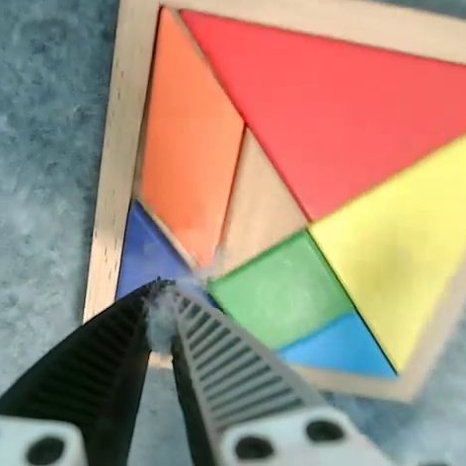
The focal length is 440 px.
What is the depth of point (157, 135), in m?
0.12
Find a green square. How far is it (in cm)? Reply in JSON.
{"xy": [286, 293], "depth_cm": 13.9}
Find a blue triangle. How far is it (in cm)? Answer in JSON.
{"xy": [344, 347], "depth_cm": 14.8}
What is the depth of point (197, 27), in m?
0.11
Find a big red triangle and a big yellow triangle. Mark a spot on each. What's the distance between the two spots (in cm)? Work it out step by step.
Big red triangle: at (344, 115), depth ≈ 11.8 cm
Big yellow triangle: at (396, 244), depth ≈ 13.4 cm
Gap in the image plane ≈ 4.1 cm
Depth gap = 13.4 − 11.8 = 1.6 cm
Straight-line distance = √(gap in the image plane² + depth gap²) = √(4.1² + 1.6²) = 4.4 cm
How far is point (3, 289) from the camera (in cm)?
14.8
